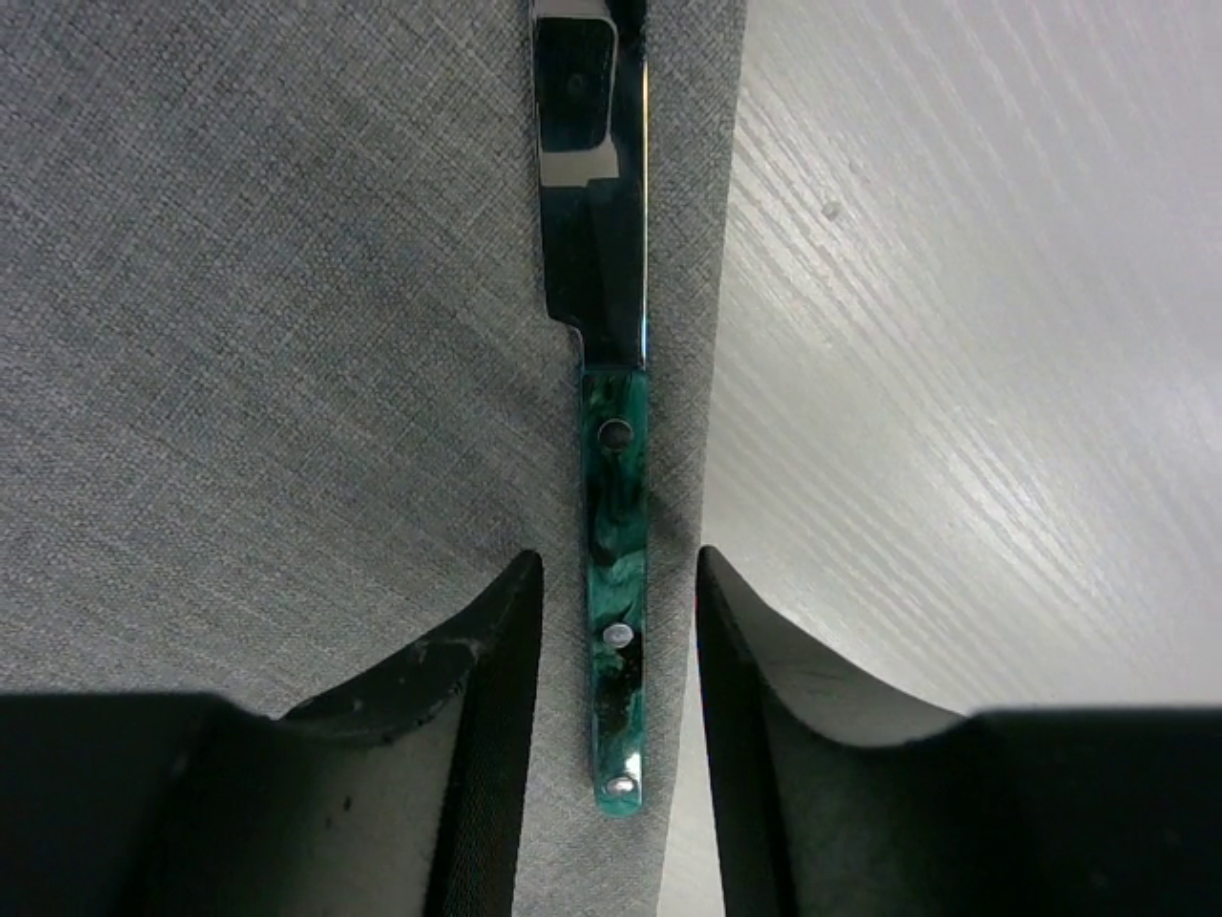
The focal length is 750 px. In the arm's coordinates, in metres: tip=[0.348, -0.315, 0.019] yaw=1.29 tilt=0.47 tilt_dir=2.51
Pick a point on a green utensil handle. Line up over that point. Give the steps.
Green utensil handle: pixel (613, 392)
Where the gripper would land: (613, 555)
Offset right in the image ≈ 0.001 m
Offset up in the image ≈ 0.034 m
Image right, in the arm's axes = (cos(yaw), sin(yaw)) = (cos(1.29), sin(1.29)) = (0.277, 0.961)
Image up, in the arm's axes = (-sin(yaw), cos(yaw)) = (-0.961, 0.277)
Move = offset right × image right + offset up × image up = 0.001 × (0.277, 0.961) + 0.034 × (-0.961, 0.277) = (-0.032, 0.010) m
New position = tip + move = (0.348, -0.315) + (-0.032, 0.010) = (0.316, -0.305) m
Length of the move = √((-0.032)² + 0.010²) = 0.034 m
Lined up before the move (within 0.02 m)? 0.034 ≥ 0.02, so no
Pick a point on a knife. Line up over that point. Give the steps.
Knife: pixel (592, 96)
Where the gripper would land: (613, 555)
Offset right in the image ≈ -0.002 m
Offset up in the image ≈ 0.082 m
Image right, in the arm's axes = (cos(yaw), sin(yaw)) = (cos(1.29), sin(1.29)) = (0.277, 0.961)
Image up, in the arm's axes = (-sin(yaw), cos(yaw)) = (-0.961, 0.277)
Move = offset right × image right + offset up × image up = -0.002 × (0.277, 0.961) + 0.082 × (-0.961, 0.277) = (-0.079, 0.021) m
New position = tip + move = (0.348, -0.315) + (-0.079, 0.021) = (0.269, -0.294) m
Length of the move = √((-0.079)² + 0.021²) = 0.082 m
Lined up before the move (within 0.02 m)? 0.082 ≥ 0.02, so no
